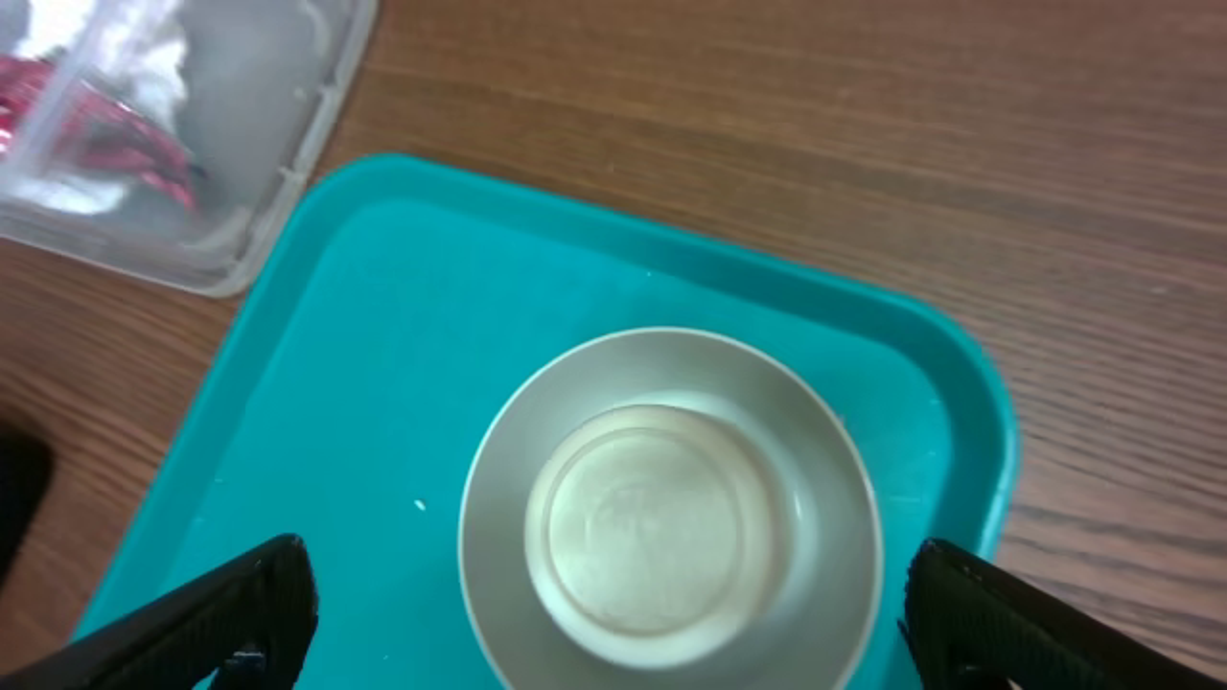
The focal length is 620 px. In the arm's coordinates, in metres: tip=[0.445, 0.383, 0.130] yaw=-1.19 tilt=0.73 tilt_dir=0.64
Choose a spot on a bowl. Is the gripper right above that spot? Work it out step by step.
Bowl: at (671, 528)
Spot straight below the gripper: (690, 540)
Offset right in the picture: about -0.006 m
Offset up in the picture: about 0.004 m
Picture right, in the arm's axes = (cos(yaw), sin(yaw)) = (cos(-1.19), sin(-1.19)) = (0.372, -0.928)
Picture up, in the arm's axes = (-sin(yaw), cos(yaw)) = (0.928, 0.372)
Move = offset right * picture right + offset up * picture up = -0.006 * (0.372, -0.928) + 0.004 * (0.928, 0.372) = (0.001, 0.007) m
Goal = tip + move = (0.445, 0.383) + (0.001, 0.007) = (0.446, 0.390) m
Length of the move = sqrt(0.001^2 + 0.007^2) = 0.007 m
Lined up (within 0.02 m)? 0.007 < 0.02, so yes
